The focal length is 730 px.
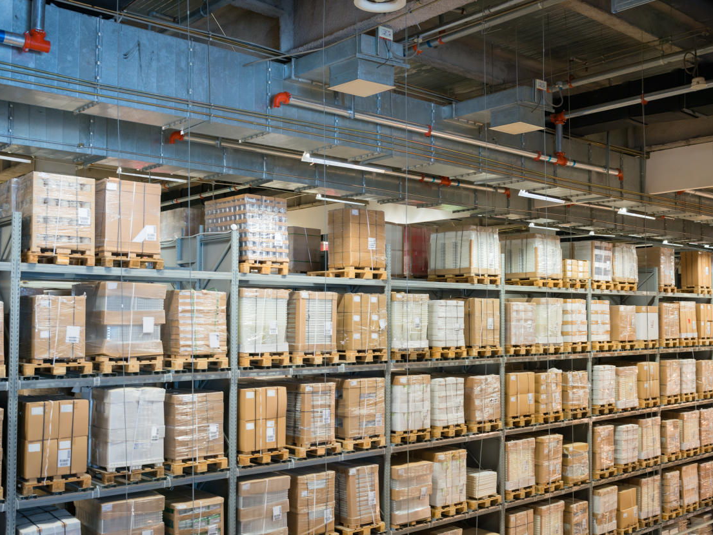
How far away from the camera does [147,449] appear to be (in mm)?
7160

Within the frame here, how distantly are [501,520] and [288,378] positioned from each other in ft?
12.7

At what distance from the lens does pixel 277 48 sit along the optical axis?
9.62 metres

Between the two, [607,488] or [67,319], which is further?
[607,488]

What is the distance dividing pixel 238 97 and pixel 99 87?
5.03 ft

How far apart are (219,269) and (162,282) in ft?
3.55

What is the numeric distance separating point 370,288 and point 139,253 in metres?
3.41

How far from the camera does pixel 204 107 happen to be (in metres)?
7.67

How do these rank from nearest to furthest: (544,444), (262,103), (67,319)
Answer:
(67,319), (262,103), (544,444)

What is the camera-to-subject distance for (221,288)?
27.0 ft

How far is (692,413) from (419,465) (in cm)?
763

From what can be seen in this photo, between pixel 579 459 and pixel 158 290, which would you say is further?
pixel 579 459

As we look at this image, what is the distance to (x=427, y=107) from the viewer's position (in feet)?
32.1

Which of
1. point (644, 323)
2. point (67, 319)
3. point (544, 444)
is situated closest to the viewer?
point (67, 319)

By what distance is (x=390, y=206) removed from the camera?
1707 centimetres

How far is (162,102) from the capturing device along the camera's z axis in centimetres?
744

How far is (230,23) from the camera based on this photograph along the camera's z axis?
9.88 m

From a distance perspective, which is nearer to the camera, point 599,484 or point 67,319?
point 67,319

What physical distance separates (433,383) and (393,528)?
1.97m

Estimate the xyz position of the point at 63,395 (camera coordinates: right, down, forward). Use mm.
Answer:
(-3024, 1325, 7521)

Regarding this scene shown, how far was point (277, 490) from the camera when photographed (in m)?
8.00

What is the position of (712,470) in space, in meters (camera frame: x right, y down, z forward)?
(7.29, 4.17, 14.82)

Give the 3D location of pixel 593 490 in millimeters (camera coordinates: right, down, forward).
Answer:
(4054, 3800, 12353)
